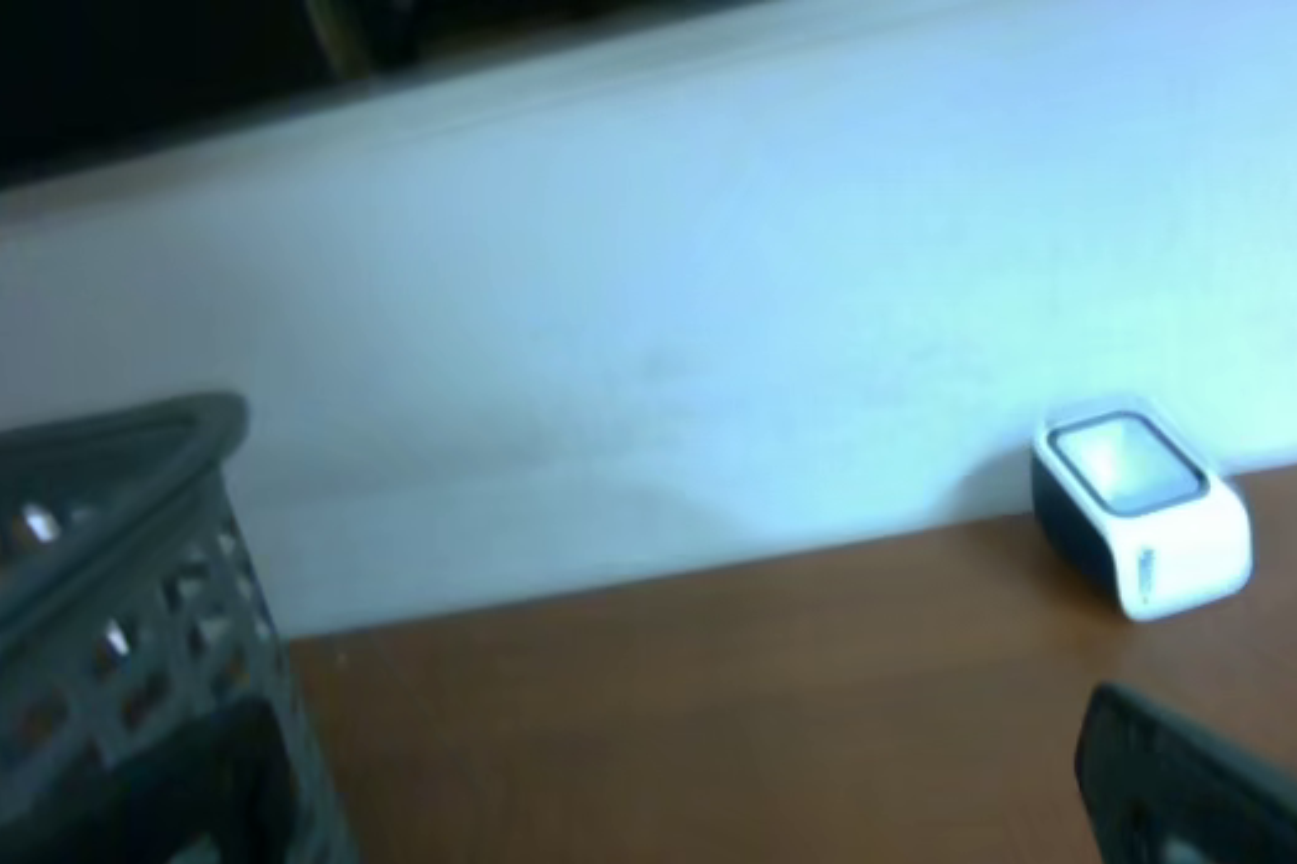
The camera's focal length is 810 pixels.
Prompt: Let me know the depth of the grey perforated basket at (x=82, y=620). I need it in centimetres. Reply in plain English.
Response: In this image, the depth of the grey perforated basket at (x=82, y=620) is roughly 25.0 cm.

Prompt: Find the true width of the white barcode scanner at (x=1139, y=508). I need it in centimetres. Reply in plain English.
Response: The white barcode scanner at (x=1139, y=508) has a width of 10.3 cm.

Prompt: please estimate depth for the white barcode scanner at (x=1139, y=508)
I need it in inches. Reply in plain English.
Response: Looking through the camera, the white barcode scanner at (x=1139, y=508) is about 19.3 in away.

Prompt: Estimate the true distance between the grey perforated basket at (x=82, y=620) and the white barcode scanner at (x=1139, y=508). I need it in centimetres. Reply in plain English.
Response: The distance from the grey perforated basket at (x=82, y=620) to the white barcode scanner at (x=1139, y=508) is 52.6 cm.

